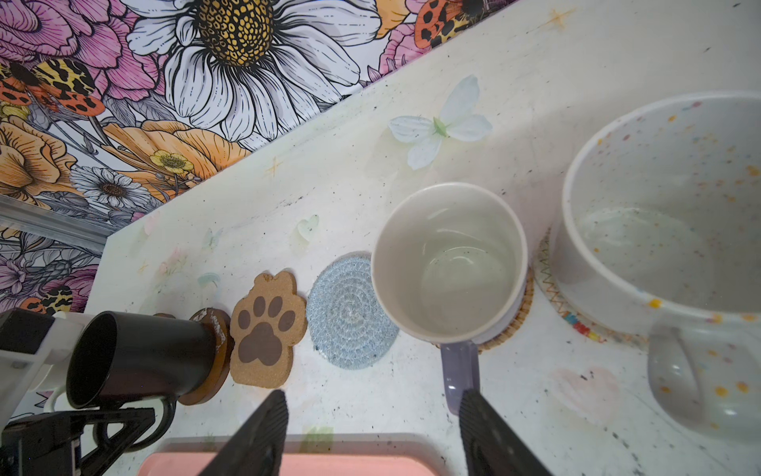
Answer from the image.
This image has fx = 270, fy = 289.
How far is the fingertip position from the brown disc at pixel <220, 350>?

approx. 29.6 cm

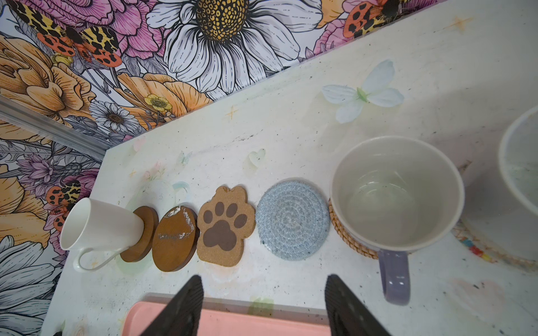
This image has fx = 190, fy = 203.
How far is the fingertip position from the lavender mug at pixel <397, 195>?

approx. 19.1 cm

